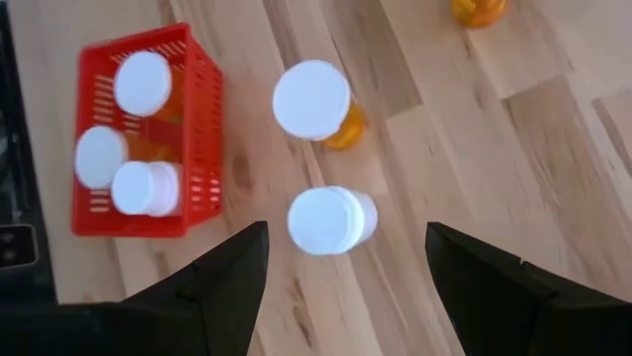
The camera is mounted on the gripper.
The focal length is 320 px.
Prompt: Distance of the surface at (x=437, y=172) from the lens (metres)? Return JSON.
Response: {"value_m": 0.217}

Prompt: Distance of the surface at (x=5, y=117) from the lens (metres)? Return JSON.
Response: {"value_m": 0.376}

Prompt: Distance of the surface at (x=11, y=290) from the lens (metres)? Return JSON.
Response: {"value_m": 0.318}

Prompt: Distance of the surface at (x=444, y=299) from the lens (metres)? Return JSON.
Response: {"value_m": 0.094}

